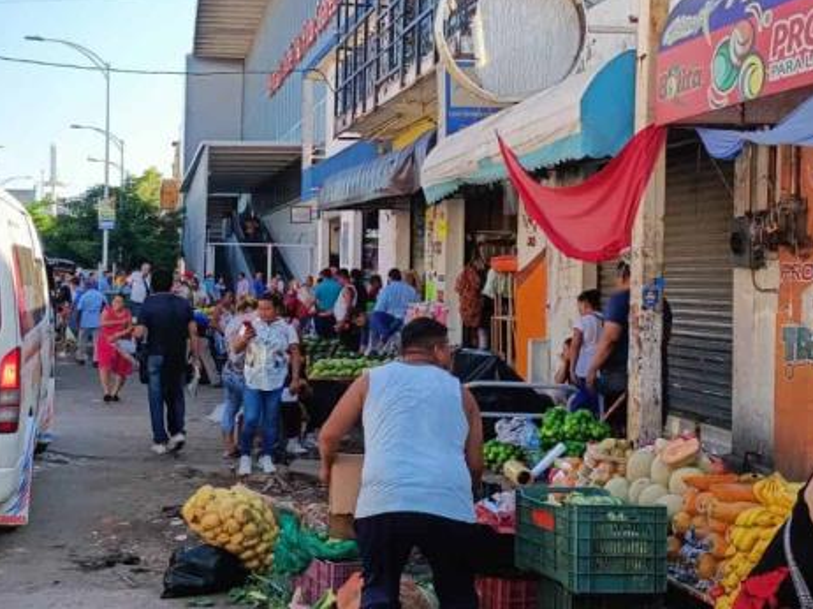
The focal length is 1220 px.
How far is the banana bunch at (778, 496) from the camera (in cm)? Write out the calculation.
Opposite edges: (792, 481), (774, 524)
Physical size ≈ 23.3 cm
Size in the image = √((792 - 774)² + (524 - 481)²) = 47 px
Distance from the camera = focal length × physical size / size in the image = 1220 × 23.3 / 47 = 604.8 cm
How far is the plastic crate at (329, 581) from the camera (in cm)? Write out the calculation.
Opposite edges: (291, 608), (342, 560)
Physical size ≈ 34.0 cm
Size in the image = √((342 - 291)² + (608 - 560)²) = 70 px
Distance from the camera = focal length × physical size / size in the image = 1220 × 34.0 / 70 = 592.6 cm
